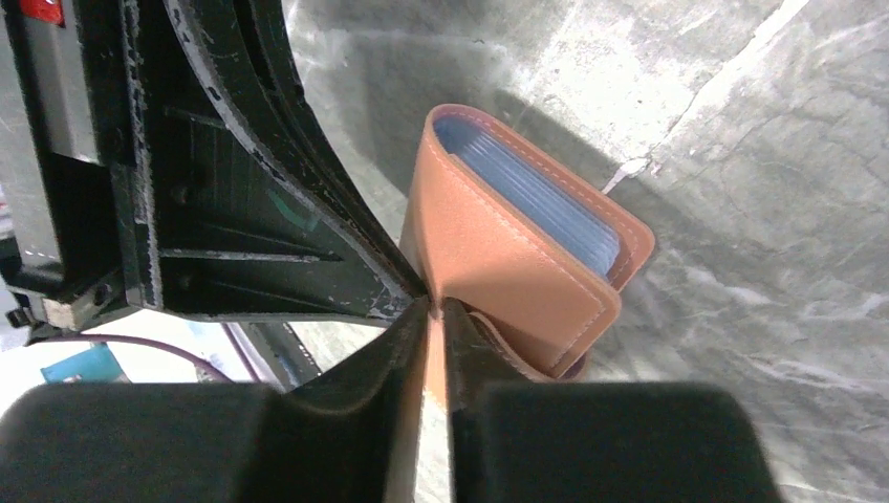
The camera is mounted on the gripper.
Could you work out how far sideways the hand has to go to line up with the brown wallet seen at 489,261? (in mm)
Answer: right 16
